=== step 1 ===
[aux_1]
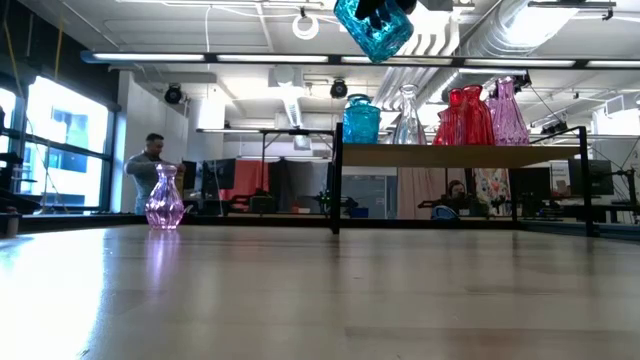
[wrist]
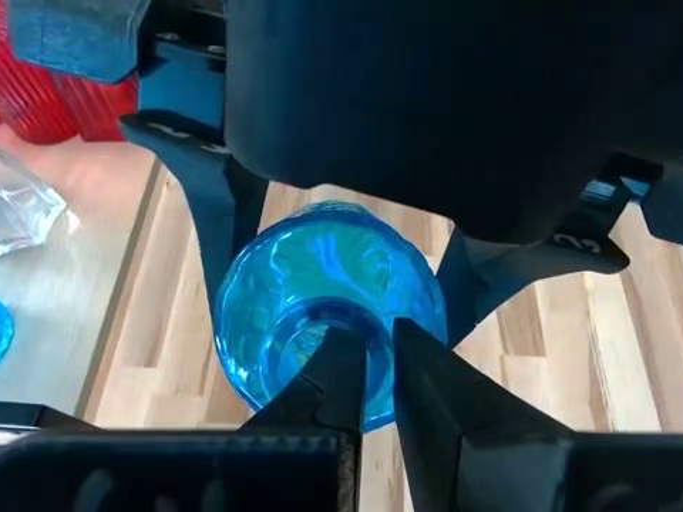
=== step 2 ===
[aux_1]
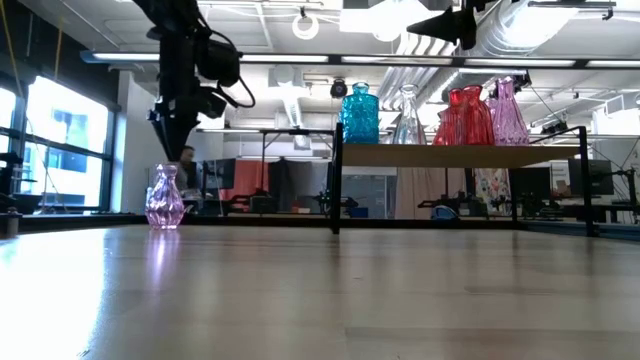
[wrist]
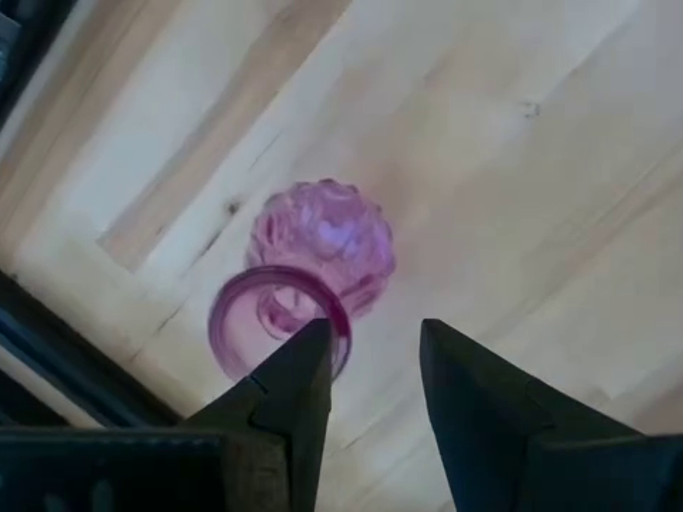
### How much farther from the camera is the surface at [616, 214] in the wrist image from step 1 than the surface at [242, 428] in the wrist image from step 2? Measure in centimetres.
5.5cm.

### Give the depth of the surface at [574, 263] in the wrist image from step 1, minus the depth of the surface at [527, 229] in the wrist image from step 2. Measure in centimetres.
-10.1cm.

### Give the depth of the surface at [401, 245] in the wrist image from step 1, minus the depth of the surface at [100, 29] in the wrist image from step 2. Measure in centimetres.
-8.6cm.

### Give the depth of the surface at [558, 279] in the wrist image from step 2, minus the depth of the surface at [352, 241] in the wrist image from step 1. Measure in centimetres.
9.8cm.

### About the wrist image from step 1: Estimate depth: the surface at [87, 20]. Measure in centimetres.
9.7cm.

